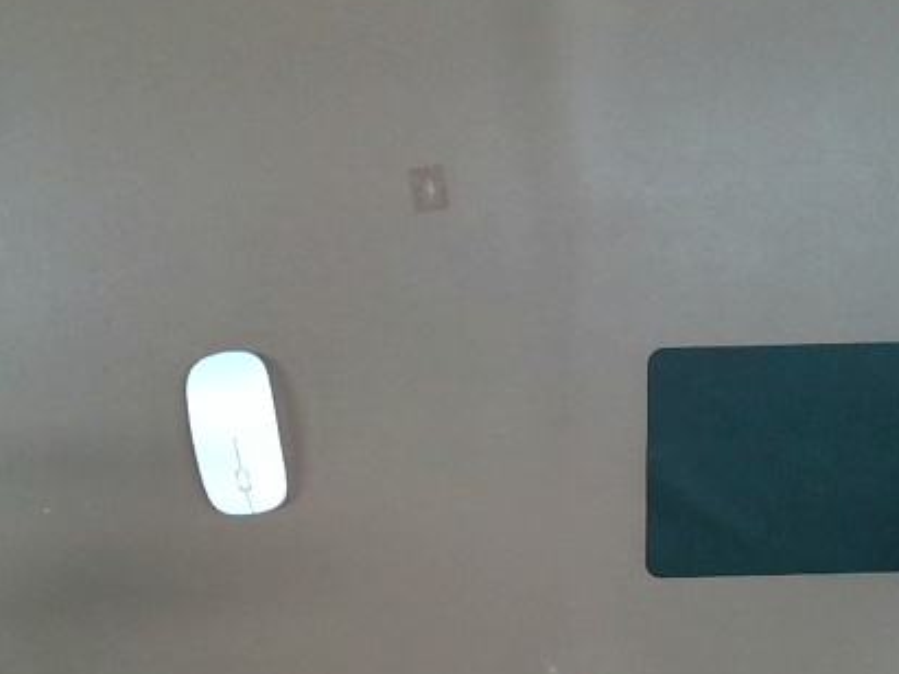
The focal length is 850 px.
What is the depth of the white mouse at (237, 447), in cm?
59.1
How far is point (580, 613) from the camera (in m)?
0.600
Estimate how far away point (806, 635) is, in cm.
60.3
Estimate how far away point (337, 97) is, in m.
0.555
